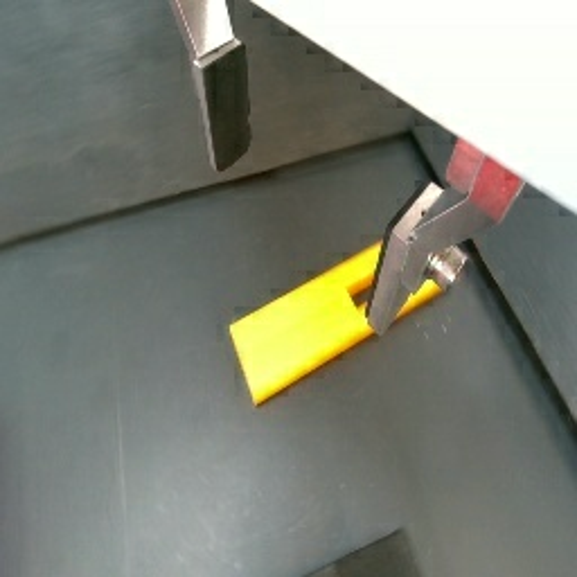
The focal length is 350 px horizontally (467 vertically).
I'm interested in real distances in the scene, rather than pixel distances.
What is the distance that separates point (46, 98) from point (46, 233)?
0.072 meters

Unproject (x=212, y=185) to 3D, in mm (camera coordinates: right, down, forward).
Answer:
(-55, -62, 282)

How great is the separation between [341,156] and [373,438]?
0.571ft

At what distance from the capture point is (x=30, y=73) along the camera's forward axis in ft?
0.766

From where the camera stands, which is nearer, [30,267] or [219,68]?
[219,68]

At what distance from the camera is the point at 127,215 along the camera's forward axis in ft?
0.886

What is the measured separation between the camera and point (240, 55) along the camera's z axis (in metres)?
0.131

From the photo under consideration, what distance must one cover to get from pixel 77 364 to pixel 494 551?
0.826 feet

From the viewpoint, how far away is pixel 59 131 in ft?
0.801

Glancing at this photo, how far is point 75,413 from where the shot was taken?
209 mm

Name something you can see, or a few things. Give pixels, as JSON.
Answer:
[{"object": "red board", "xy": [481, 176]}]

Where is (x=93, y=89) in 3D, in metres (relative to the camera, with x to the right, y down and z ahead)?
(-0.131, -0.104, 0.243)

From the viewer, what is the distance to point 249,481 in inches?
7.61

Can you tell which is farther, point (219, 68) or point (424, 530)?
point (424, 530)

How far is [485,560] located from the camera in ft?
0.584

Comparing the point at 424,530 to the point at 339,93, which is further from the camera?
the point at 339,93

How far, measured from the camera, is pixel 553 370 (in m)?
0.205

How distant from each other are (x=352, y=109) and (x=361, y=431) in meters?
0.187
